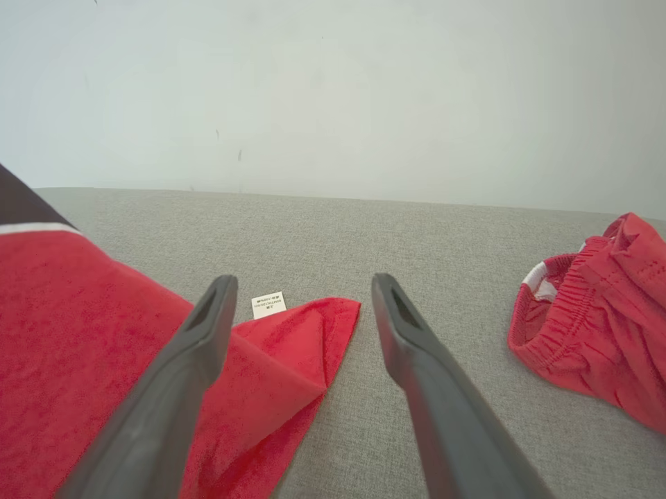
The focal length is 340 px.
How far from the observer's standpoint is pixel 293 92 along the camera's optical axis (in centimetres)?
49.8

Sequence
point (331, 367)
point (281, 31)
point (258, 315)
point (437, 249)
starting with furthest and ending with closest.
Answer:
point (281, 31) → point (437, 249) → point (258, 315) → point (331, 367)

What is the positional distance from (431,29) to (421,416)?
1.542 feet

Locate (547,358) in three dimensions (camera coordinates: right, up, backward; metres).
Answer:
(0.117, -0.060, -0.186)

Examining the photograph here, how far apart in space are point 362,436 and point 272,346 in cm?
8.0

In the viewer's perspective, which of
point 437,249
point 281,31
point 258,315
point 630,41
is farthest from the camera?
point 281,31

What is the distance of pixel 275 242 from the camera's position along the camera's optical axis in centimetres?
34.1

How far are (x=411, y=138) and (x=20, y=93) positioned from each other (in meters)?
0.709

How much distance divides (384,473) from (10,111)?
888 mm

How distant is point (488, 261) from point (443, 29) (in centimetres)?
29.7

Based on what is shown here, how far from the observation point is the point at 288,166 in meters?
0.556

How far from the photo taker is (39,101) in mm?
604

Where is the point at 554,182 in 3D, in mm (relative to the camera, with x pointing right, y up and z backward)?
(292, 88, -468)

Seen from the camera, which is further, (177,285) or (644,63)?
(644,63)

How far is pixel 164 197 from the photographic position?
1.547 ft

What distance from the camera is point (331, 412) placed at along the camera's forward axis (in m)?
0.190

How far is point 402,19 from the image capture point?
0.426m

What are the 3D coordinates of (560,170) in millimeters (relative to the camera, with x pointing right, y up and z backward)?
(293, 103, -460)

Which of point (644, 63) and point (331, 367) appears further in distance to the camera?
point (644, 63)

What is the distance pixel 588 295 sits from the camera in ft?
0.610

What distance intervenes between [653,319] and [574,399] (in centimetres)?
5.8

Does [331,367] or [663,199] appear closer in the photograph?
[331,367]

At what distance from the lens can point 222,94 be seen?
20.65 inches
